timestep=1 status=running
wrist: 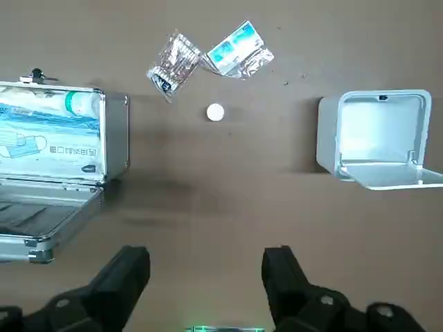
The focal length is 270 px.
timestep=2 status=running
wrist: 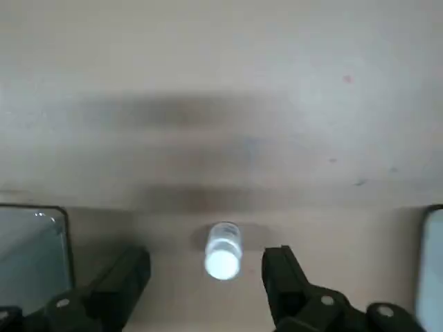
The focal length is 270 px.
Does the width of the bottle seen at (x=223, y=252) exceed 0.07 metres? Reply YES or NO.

NO

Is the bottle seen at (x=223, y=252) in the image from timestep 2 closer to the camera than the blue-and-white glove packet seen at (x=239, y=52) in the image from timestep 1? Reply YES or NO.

YES

